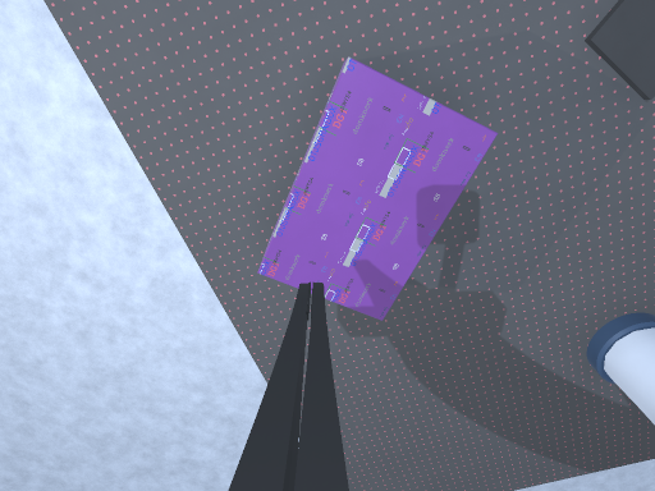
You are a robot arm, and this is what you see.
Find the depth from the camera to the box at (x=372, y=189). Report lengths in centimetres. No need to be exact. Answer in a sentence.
In this image, the depth of the box at (x=372, y=189) is roughly 27 centimetres.
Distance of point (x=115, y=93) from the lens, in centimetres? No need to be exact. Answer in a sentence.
Point (x=115, y=93) is at a depth of 31 centimetres.
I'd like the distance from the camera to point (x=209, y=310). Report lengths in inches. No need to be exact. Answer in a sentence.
Measured from the camera, point (x=209, y=310) is 48 inches away.
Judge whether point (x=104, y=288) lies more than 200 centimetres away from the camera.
no
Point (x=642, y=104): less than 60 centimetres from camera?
yes
